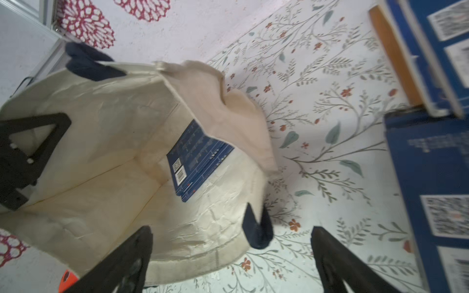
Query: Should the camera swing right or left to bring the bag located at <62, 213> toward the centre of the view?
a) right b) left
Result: b) left
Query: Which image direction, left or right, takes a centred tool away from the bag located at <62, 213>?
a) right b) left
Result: a) right
